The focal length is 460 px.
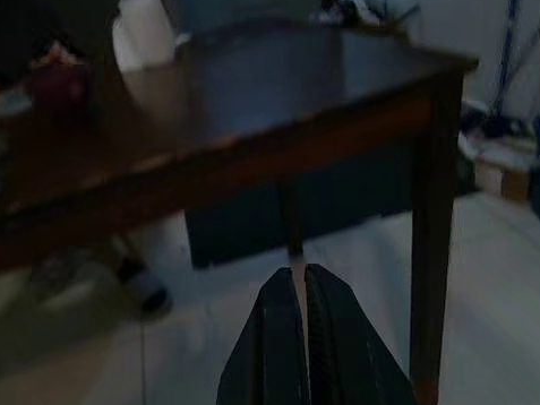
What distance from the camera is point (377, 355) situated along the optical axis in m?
0.079

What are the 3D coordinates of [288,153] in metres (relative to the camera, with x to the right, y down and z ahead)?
(0.019, -0.053, 0.497)

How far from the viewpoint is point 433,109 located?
1.777 ft

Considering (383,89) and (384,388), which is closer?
(384,388)

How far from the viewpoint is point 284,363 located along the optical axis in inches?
2.88

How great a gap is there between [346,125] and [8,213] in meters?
0.356

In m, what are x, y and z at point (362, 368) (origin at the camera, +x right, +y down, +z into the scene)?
(0.015, 0.027, 0.074)

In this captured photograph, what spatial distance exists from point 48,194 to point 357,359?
43.2cm

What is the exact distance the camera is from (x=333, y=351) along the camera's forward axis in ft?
0.250

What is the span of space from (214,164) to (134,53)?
516 millimetres

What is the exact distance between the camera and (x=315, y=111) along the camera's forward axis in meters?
0.495

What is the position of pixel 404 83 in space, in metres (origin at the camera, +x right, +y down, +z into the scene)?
(0.147, -0.131, 0.518)

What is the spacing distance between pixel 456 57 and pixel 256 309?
22.07 inches

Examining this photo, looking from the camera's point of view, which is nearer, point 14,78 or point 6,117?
point 6,117

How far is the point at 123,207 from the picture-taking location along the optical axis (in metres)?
0.456

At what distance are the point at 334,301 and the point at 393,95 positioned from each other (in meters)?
0.463

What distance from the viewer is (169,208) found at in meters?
0.476

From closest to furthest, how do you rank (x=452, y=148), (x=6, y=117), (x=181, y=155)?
(x=181, y=155) < (x=452, y=148) < (x=6, y=117)

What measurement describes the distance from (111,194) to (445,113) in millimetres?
388

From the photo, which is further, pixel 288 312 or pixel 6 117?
pixel 6 117

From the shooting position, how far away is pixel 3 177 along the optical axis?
503mm

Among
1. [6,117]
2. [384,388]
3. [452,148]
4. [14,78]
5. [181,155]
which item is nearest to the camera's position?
[384,388]

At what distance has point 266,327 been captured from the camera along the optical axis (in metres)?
0.080
